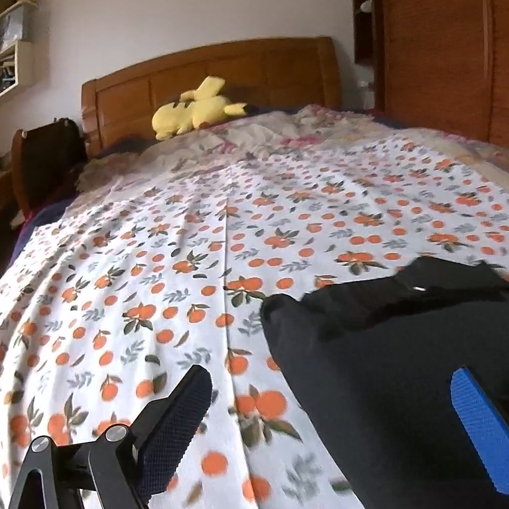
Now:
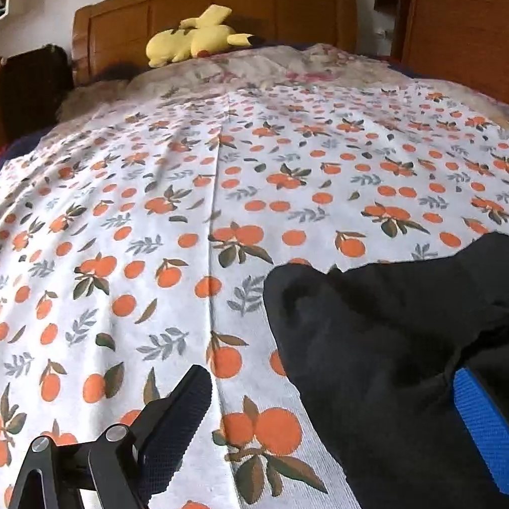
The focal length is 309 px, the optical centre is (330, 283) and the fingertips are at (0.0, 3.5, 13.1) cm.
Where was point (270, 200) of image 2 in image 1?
[267, 257]
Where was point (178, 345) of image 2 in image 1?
[205, 358]
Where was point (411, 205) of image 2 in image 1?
[376, 249]
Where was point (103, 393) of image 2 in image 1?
[151, 392]
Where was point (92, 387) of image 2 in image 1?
[143, 388]
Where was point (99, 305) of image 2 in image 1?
[145, 337]
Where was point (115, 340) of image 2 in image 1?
[159, 358]
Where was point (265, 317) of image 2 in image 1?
[263, 335]
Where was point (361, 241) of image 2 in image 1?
[332, 281]
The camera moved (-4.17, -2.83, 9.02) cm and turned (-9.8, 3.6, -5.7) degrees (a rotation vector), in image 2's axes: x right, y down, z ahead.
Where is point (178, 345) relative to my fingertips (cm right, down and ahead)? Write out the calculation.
Match in image 1: (205, 358)
Lens distortion: large, but it mostly cancels out here
With the camera's turn undone = (205, 358) rotated by (9.8, -3.6, 5.7) degrees = (181, 291)
Parallax in y = 291 - 345 = -54 px
Pixels from centre = 291 - 283 = 8 px
Depth = (focal length * move down - pixels from centre * move ahead) / parallax = (309 * (-2.83) - 8 * 9.02) / (-54) = (-874.47 - 72.16) / (-54) = -946.63 / (-54) = 17.5 cm
Right of the camera: about -9.6 cm
Down from the camera: about 3.9 cm
From the fingertips = (right, down, depth) - fingertips = (-9.6, 3.9, 17.5) - (0.0, 3.5, 13.1) = (-9.6, 0.4, 4.4) cm
Would closing now pinch that exact spot? no
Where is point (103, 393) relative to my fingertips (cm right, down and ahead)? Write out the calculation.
Match in image 1: (151, 392)
Lens distortion: too large to triangulate
Depth by eye: about 14.4 cm
Right of the camera: about -14.1 cm
Down from the camera: about 6.8 cm
From the fingertips = (right, down, depth) - fingertips = (-14.1, 6.8, 14.4) - (0.0, 3.5, 13.1) = (-14.1, 3.3, 1.3) cm
Would closing now pinch that exact spot? no
